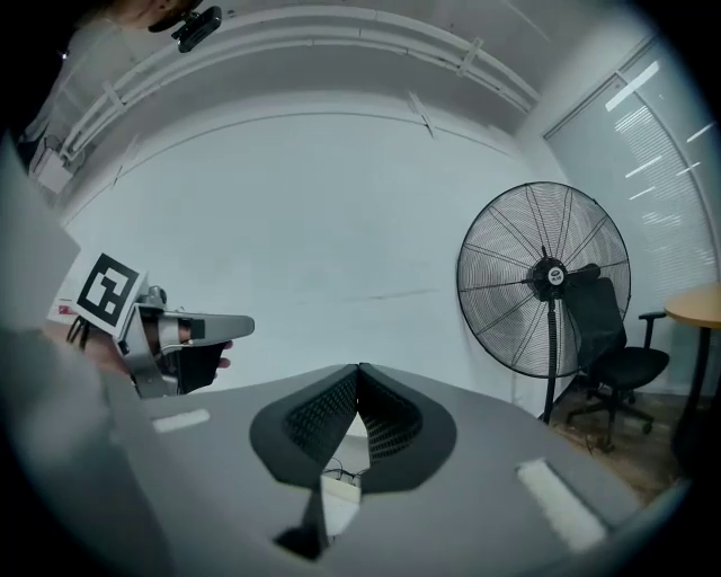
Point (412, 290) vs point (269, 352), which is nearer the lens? Point (269, 352)
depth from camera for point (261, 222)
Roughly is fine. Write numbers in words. Fifty-nine centimetres
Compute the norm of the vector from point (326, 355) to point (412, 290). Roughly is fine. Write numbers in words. Forty centimetres
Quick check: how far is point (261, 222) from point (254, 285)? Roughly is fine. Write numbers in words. Twenty-five centimetres
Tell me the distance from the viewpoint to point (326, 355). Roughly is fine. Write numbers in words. Fifty-five centimetres
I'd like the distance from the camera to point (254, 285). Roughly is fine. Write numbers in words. Fifty-five centimetres
